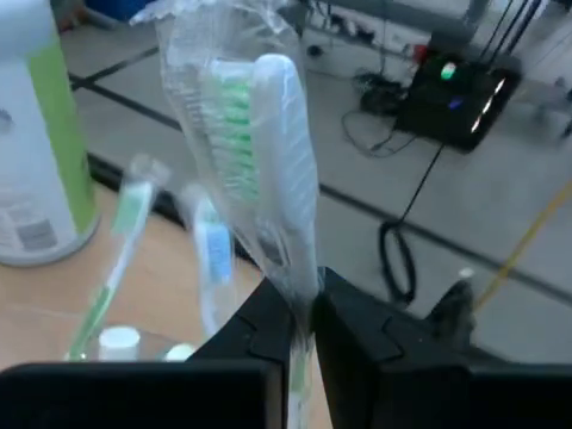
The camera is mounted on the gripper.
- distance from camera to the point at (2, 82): 22 cm.
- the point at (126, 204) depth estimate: 20 cm.
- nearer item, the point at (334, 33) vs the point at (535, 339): The point at (535, 339).
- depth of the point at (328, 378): 8 cm.
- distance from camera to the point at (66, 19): 244 cm.
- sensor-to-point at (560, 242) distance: 186 cm.
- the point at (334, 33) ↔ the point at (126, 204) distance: 264 cm.
